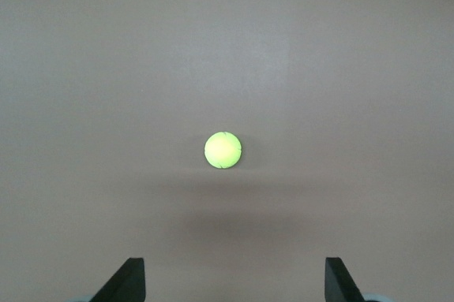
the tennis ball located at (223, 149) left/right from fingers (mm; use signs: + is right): -45
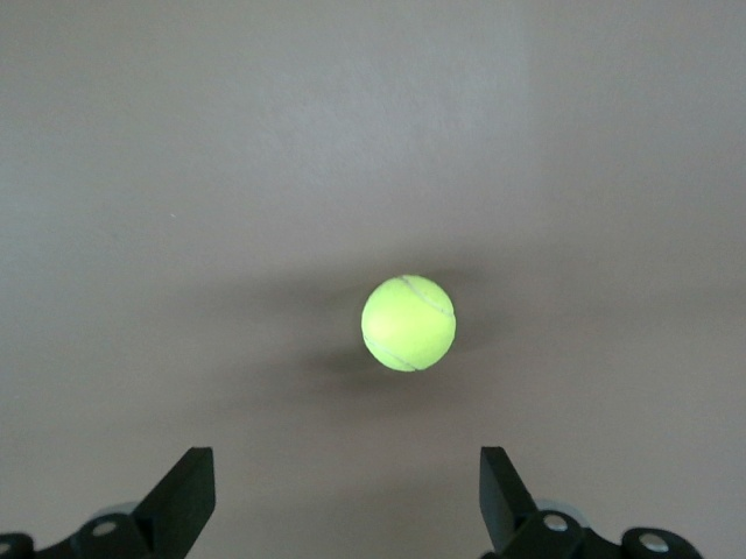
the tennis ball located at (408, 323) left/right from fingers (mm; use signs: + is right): 31
